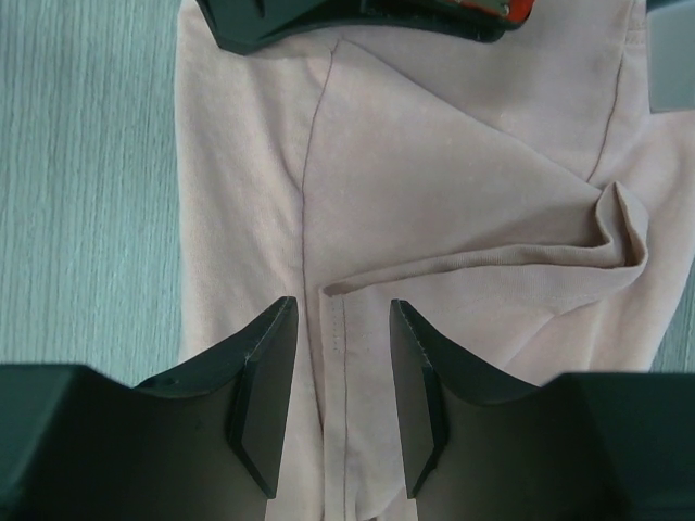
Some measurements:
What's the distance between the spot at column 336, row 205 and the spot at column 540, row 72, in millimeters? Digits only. 109
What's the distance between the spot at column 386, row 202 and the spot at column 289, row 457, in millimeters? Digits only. 120
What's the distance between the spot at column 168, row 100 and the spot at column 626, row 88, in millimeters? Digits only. 203
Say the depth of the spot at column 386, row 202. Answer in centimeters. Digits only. 19.0
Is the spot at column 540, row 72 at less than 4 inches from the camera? Nope
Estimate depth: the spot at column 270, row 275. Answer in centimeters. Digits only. 18.1
